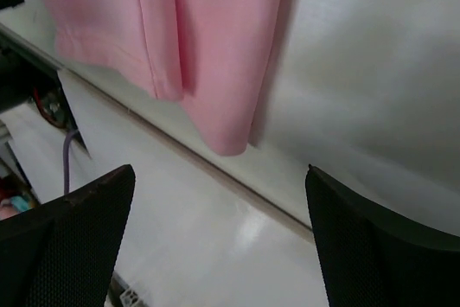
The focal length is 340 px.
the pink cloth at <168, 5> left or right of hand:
left
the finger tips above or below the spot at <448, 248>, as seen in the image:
above
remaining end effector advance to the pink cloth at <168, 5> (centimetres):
7.8
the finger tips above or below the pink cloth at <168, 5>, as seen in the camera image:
below
